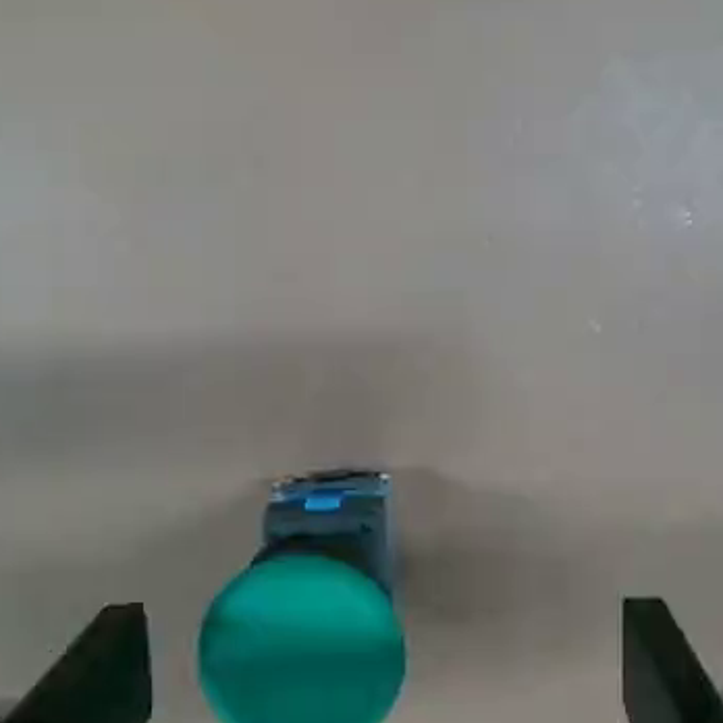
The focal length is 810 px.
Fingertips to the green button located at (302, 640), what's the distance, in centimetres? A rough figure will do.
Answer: Around 2 cm.
